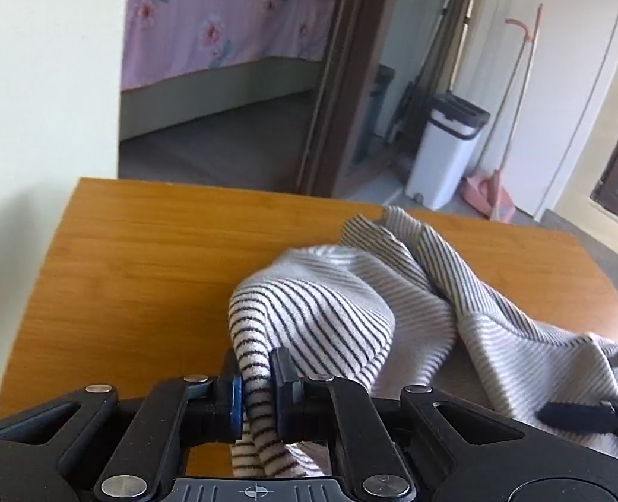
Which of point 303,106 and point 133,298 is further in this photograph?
point 303,106

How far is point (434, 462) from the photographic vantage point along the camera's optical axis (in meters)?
0.071

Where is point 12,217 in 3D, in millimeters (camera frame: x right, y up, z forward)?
(-262, 30, 329)

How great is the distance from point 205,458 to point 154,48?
4.109ft

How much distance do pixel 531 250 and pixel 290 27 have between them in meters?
1.526

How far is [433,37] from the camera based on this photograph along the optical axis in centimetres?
163.7

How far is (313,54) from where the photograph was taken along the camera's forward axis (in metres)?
1.866

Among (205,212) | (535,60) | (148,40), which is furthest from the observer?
(535,60)

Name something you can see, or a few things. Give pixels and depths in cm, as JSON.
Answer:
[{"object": "striped shirt", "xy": [330, 310], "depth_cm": 18.4}, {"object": "wooden desk", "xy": [146, 250], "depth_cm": 28.3}]

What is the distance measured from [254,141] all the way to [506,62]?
104.7 centimetres

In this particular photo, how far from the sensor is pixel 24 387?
178mm

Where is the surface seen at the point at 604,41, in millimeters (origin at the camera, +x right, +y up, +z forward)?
(1188, 800, 1299)

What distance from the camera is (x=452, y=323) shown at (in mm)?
225

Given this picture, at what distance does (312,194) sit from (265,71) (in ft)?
2.416

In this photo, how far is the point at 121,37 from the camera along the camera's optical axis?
33.9cm

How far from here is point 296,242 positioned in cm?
33.2

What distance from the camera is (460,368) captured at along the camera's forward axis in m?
0.219

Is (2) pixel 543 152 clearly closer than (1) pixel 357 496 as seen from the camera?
No
